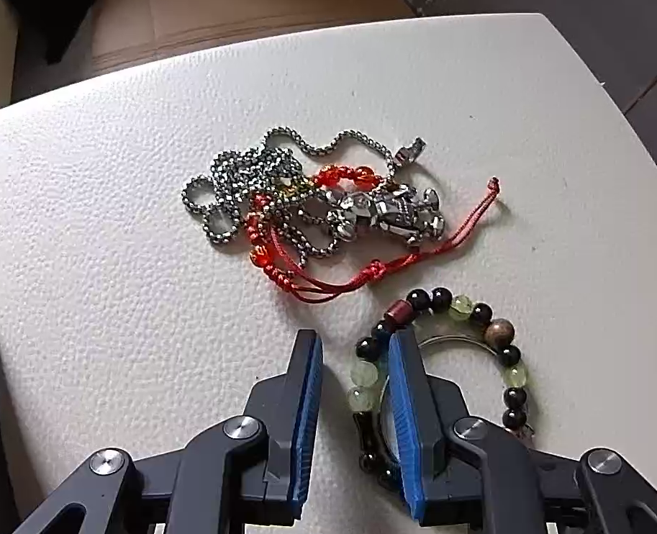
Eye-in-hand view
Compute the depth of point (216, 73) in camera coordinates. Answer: 161 mm.
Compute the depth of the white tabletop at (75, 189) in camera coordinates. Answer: 136 mm.
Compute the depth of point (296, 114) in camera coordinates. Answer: 159 mm.
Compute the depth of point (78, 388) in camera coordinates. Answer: 115 mm.
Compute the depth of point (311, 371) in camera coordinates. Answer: 104 mm.
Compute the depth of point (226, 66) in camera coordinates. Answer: 163 mm.
